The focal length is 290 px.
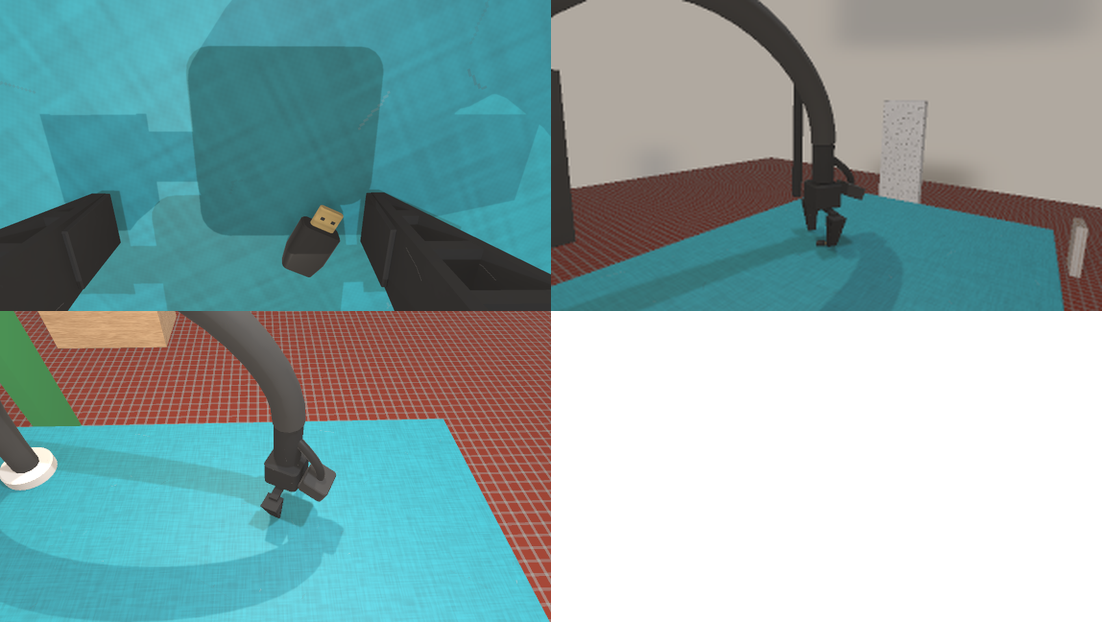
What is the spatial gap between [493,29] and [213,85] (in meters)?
0.076

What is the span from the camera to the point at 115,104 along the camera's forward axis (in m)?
0.081

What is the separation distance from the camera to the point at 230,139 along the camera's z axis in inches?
3.34

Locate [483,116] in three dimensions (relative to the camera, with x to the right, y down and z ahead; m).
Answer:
(0.060, -0.011, 0.083)

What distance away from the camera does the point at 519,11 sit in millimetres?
74

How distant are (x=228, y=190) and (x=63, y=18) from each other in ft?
0.206

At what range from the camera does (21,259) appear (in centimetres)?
5.7

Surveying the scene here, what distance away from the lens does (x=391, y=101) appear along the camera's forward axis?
82 mm

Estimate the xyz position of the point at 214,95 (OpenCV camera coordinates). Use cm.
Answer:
(-1.7, -1.7, 8.0)

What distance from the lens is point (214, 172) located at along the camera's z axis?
0.290 ft

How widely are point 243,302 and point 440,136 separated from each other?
0.290 feet

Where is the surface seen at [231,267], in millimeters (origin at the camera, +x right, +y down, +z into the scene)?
(-16, 40, 101)

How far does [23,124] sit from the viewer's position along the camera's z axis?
0.083m

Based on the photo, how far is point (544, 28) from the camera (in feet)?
0.247

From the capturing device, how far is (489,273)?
0.190 feet
